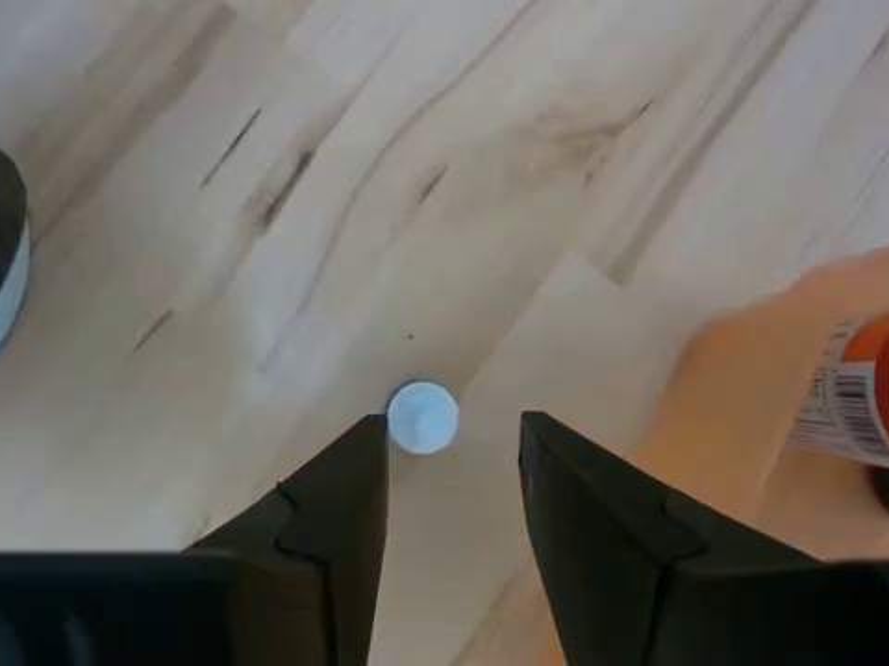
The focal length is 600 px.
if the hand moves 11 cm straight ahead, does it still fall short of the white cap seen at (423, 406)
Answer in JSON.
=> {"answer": false}
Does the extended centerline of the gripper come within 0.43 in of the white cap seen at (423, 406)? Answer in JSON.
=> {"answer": false}
